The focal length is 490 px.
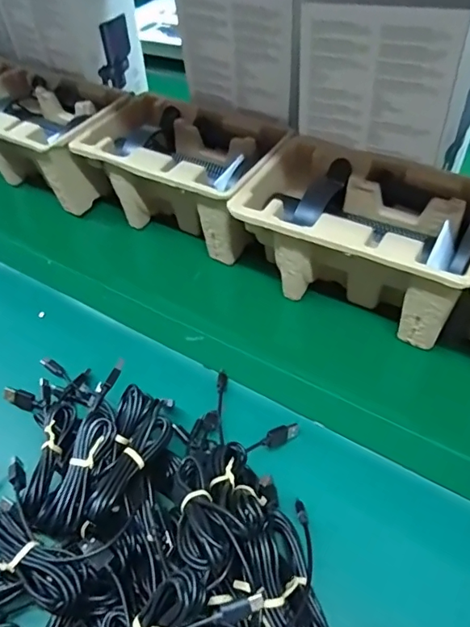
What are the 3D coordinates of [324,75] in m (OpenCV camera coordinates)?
(0.088, -0.234, 0.489)

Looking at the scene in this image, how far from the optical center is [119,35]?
70.3 centimetres

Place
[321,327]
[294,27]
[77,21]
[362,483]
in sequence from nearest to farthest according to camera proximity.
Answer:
[362,483], [294,27], [321,327], [77,21]

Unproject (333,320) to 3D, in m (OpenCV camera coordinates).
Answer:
(0.112, 0.009, 0.564)

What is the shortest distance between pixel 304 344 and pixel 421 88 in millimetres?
287

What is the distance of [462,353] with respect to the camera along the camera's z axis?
508mm

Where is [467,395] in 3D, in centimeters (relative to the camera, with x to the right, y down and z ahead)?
(23.8, 8.4, 50.6)

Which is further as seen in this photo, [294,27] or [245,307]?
[245,307]

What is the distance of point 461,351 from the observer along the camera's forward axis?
50.9 cm

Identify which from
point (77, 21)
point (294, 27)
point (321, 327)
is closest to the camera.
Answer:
point (294, 27)

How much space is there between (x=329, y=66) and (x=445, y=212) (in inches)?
7.10

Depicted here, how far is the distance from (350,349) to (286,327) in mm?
78

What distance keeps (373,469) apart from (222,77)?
0.461m

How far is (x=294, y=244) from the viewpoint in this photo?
47.2cm

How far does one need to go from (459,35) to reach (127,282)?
0.456 meters

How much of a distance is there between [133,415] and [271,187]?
0.273 m

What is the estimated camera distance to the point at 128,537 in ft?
1.078

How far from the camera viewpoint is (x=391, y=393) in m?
0.545

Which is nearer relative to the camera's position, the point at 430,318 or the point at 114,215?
the point at 430,318

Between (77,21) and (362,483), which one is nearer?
(362,483)

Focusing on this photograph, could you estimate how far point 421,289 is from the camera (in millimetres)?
423

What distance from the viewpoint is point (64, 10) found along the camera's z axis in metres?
0.645

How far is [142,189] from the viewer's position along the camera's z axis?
0.580m
